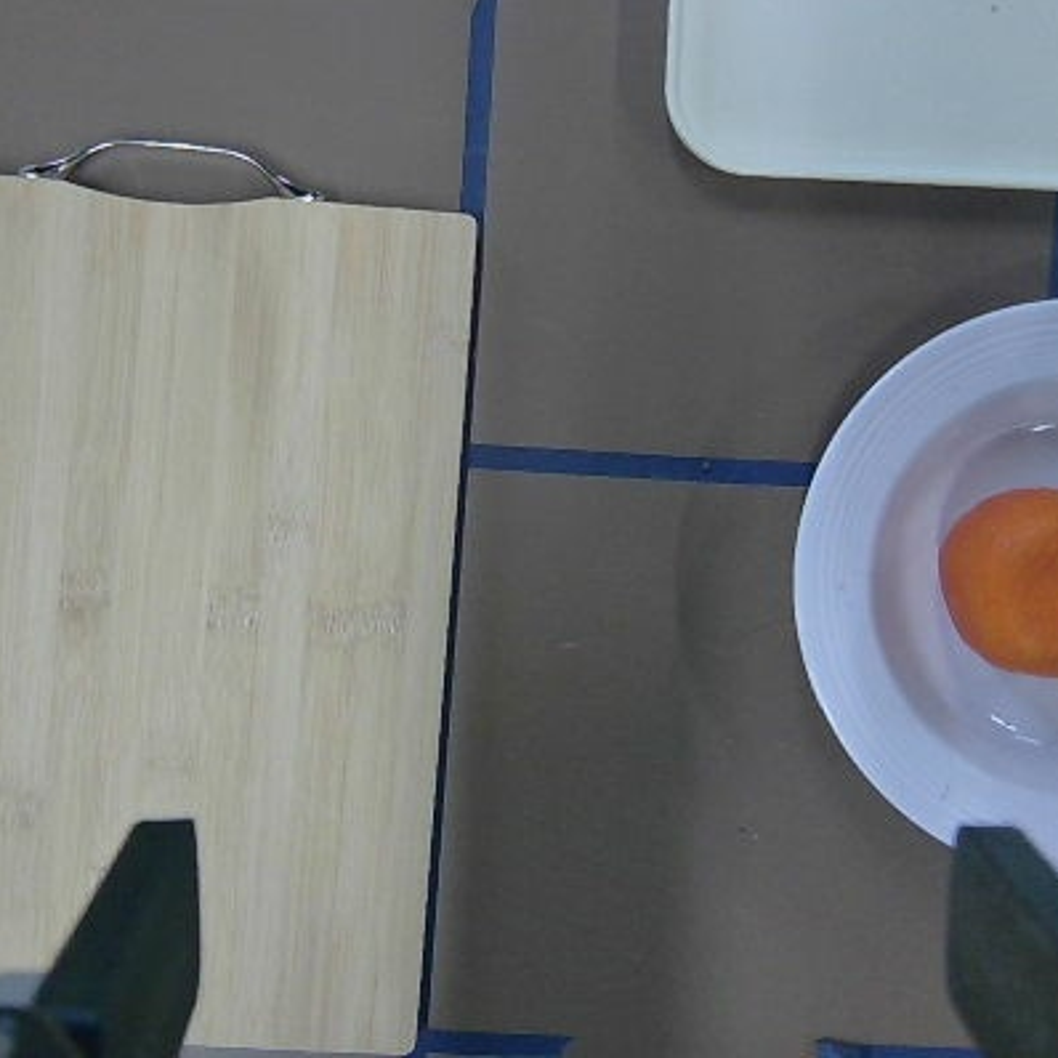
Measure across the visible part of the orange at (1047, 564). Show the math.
True span ≈ 7.1 cm
Edge pixels: (1047, 490), (1047, 676)
Span in the image = 676 − 490 = 186 px
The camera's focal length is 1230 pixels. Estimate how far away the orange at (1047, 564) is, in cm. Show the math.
Depth = focal length × true span ÷ span in the image = 1230 × 7.1 ÷ 186 = 47.0 cm
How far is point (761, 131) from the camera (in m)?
0.495
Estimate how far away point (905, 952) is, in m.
0.512
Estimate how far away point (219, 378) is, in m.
0.487
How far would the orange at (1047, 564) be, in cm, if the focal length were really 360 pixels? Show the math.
Depth = focal length × true span ÷ span in the image = 360 × 7.1 ÷ 186 = 13.7 cm
